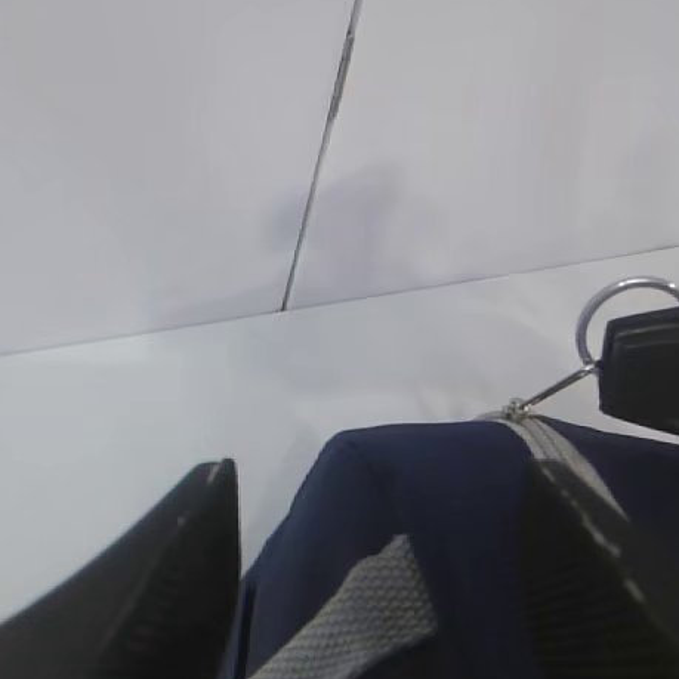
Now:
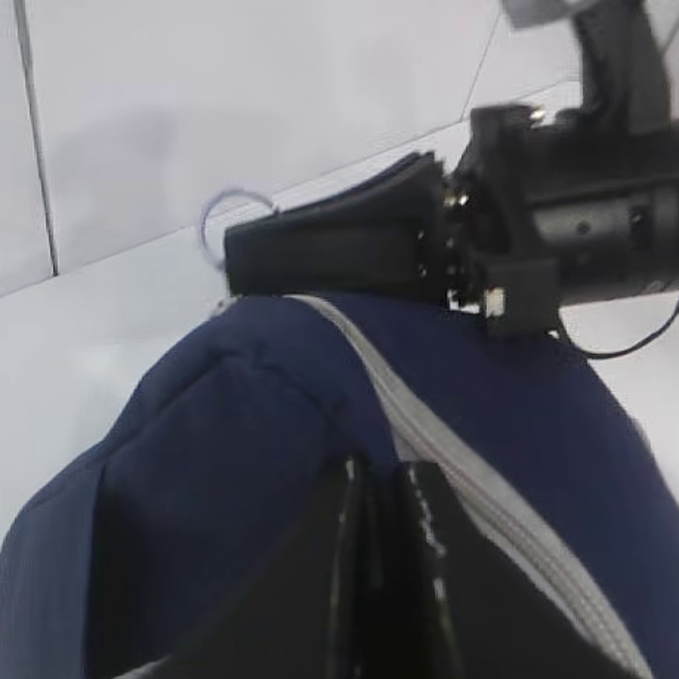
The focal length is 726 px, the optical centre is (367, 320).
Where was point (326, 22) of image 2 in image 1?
[598, 122]
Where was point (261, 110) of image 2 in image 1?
[510, 194]
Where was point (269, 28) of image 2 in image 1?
[546, 119]
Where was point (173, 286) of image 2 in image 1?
[383, 346]
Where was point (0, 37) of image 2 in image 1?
[320, 84]
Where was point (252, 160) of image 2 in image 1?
[484, 241]
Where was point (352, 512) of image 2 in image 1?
on the gripper
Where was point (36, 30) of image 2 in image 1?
[351, 83]
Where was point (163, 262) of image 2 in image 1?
[377, 321]
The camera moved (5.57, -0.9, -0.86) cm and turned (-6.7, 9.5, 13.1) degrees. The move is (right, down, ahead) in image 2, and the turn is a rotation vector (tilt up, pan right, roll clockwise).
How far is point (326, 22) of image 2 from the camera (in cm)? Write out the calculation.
In image 1: (598, 122)
Lens distortion: small
Corrected for the turn = (598, 122) rotated by (6.7, -9.5, -13.1) degrees = (419, 1)
Disparity in x = 419 − 326 = 93 px
Pixels from centre = 419 − 367 = 52 px
Depth = (focal length × move right − pixels from centre × move ahead) / disparity = (726 × 5.57 − 52 × (-0.86)) / 93 = (4043.82 − (-44.72)) / 93 = 4088.54 / 93 = 44.0 cm
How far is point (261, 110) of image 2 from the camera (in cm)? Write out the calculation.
In image 1: (510, 194)
Lens distortion: small
Corrected for the turn = (510, 194) rotated by (6.7, -9.5, -13.1) degrees = (349, 91)
Disparity in x = 349 − 261 = 88 px
Pixels from centre = 349 − 367 = -18 px
Depth = (focal length × move right − pixels from centre × move ahead) / disparity = (726 × 5.57 − (-18) × (-0.86)) / 88 = (4043.82 − 15.48) / 88 = 4028.34 / 88 = 45.8 cm
